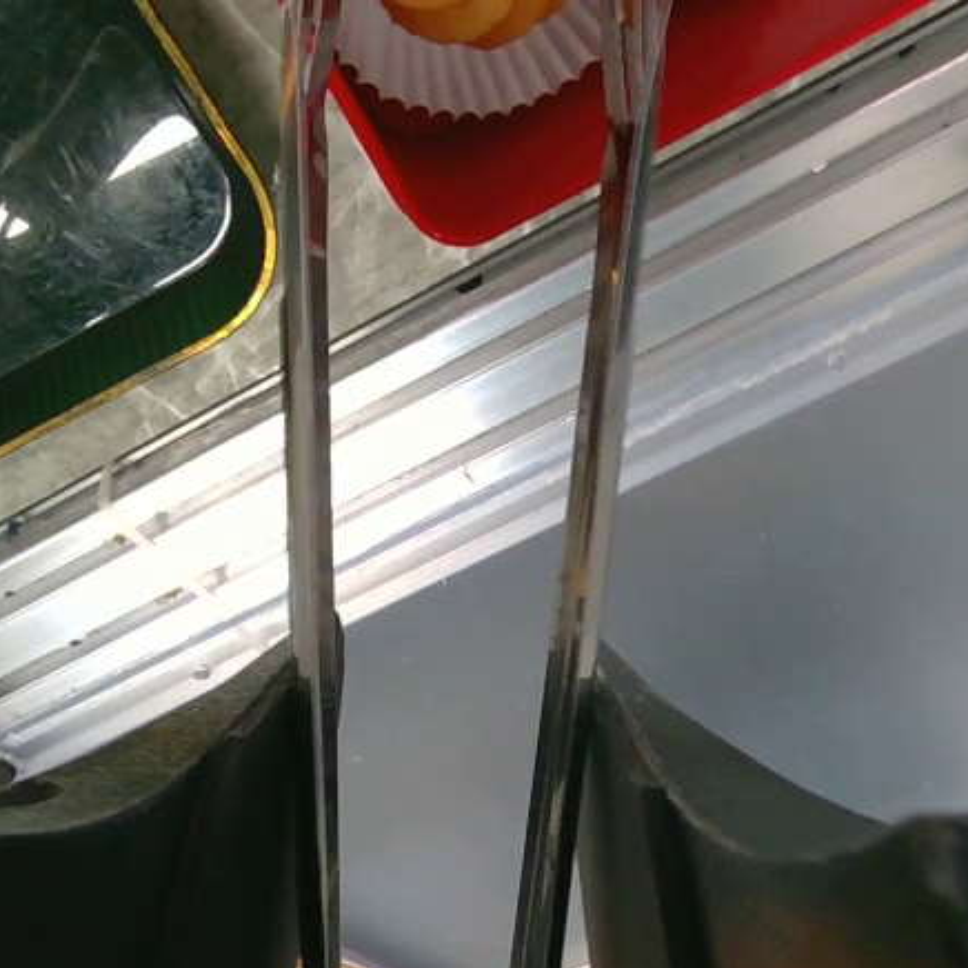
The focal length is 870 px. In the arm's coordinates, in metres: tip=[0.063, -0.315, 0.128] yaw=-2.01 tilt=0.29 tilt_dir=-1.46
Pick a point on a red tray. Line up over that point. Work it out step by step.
Red tray: at (469, 178)
Spot straight below the gripper: (362, 316)
Gap right in the image ≈ 0.020 m
Gap up in the image ≈ 0.052 m
Image right, in the arm's axes = (cos(yaw), sin(yaw)) = (cos(-2.01), sin(-2.01)) = (-0.425, -0.905)
Image up, in the arm's axes = (-sin(yaw), cos(yaw)) = (0.905, -0.425)
Move = gap right * image right + gap up * image up = 0.020 * (-0.425, -0.905) + 0.052 * (0.905, -0.425) = (0.039, -0.040) m
Target = tip + move = (0.063, -0.315) + (0.039, -0.040) = (0.102, -0.355) m
Length of the move = sqrt(0.039^2 + (-0.040)^2) = 0.056 m
Lined up to begin with (within 0.02 m)? 0.056 >= 0.02, so no
